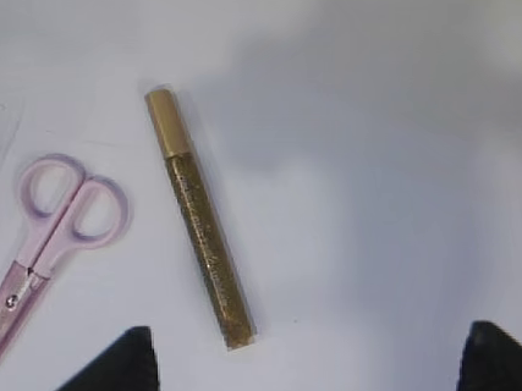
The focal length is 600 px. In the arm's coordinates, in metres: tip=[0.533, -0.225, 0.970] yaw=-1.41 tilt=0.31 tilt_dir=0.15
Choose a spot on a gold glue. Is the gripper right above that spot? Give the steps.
Gold glue: pixel (201, 221)
Where the gripper would land: (298, 225)
Gap right in the picture ≈ -0.046 m
Gap up in the picture ≈ 0.003 m
Picture right, in the arm's axes = (cos(yaw), sin(yaw)) = (cos(-1.41), sin(-1.41)) = (0.160, -0.987)
Picture up, in the arm's axes = (-sin(yaw), cos(yaw)) = (0.987, 0.160)
Move = gap right × picture right + gap up × picture up = -0.046 × (0.160, -0.987) + 0.003 × (0.987, 0.160) = (-0.004, 0.046) m
Goal = tip + move = (0.533, -0.225) + (-0.004, 0.046) = (0.529, -0.179) m
Length of the move = √((-0.004)² + 0.046²) = 0.046 m
Lined up (within 0.02 m)? 0.046 ≥ 0.02, so no
